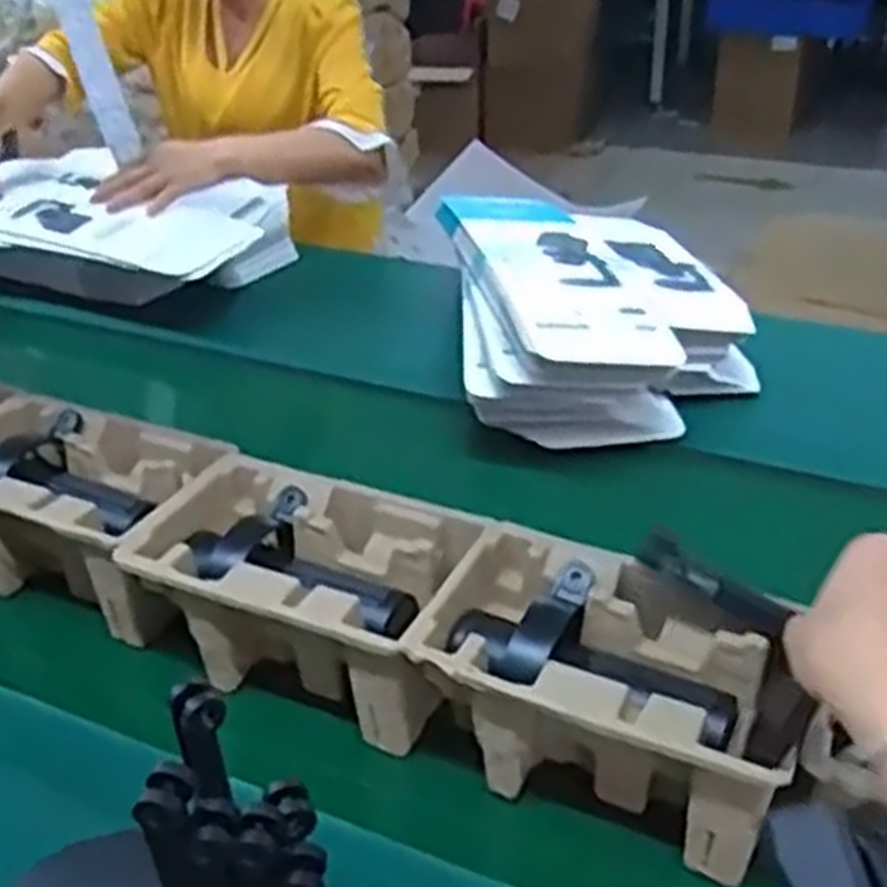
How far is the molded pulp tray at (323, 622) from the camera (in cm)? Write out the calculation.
Edges: (132, 529), (423, 605)
True size ≈ 21.0 cm
Apparent size = √((423 − 132)² + (605 − 529)²) = 301 px
Focal length ≈ 1050 px
Distance from the camera = focal length × true size ÷ apparent size = 1050 × 21.0 ÷ 301 = 73.3 cm
